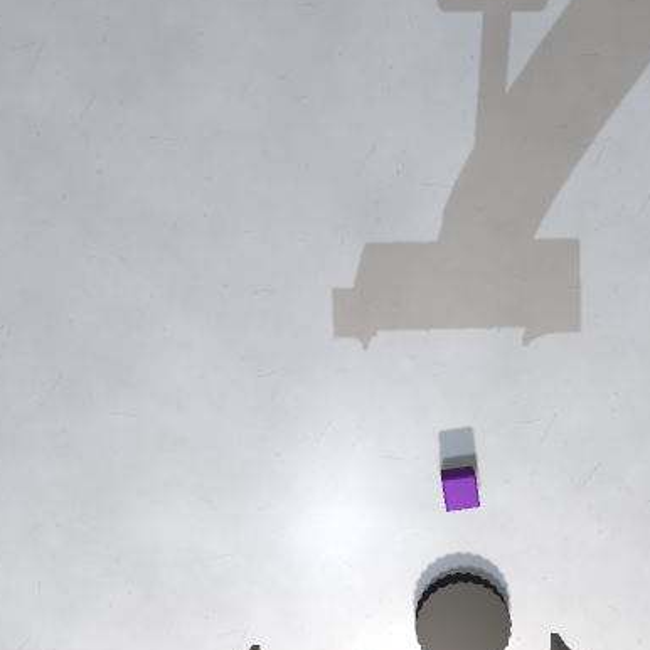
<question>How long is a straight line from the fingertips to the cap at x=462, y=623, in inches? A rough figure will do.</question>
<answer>approx. 8 inches</answer>
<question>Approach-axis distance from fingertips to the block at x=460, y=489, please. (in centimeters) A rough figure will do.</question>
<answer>approx. 17 centimeters</answer>
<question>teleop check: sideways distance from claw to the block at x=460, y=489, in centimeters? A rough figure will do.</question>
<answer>right: 4 centimeters</answer>
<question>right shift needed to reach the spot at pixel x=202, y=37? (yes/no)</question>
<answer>no</answer>
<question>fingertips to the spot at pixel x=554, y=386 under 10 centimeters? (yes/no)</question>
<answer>no</answer>
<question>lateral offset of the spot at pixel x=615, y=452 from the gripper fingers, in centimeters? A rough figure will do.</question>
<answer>right: 14 centimeters</answer>
